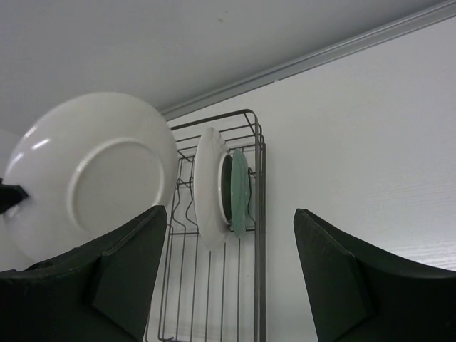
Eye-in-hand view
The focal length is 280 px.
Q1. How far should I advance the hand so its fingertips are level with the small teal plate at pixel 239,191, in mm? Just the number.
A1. 174

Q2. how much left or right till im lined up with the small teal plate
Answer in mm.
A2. 14 right

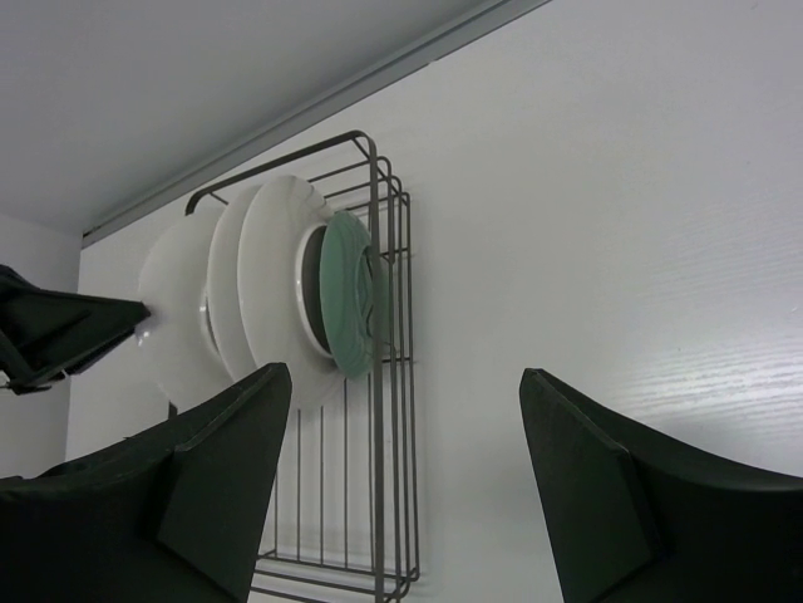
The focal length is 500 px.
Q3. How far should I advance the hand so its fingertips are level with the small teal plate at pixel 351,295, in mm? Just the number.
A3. 187

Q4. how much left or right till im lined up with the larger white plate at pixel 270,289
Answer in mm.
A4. 98 left

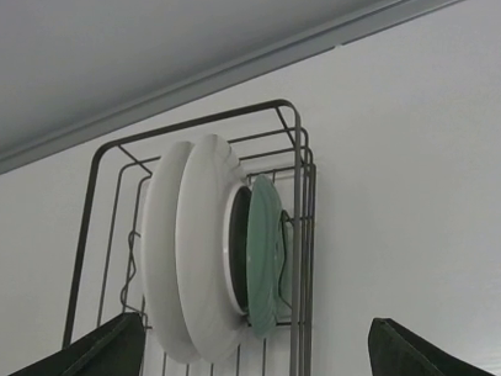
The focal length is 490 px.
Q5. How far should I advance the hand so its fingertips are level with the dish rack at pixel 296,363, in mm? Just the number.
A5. 153

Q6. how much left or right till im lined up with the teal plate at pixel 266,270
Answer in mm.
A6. 9 right

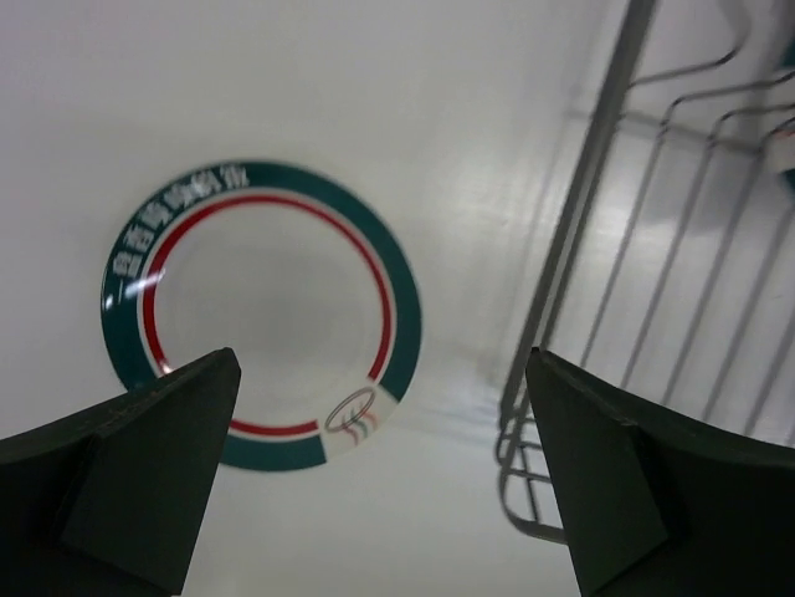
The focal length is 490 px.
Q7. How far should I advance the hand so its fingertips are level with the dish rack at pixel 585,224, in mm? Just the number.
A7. 150

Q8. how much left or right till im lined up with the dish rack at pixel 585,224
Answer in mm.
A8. 123 right

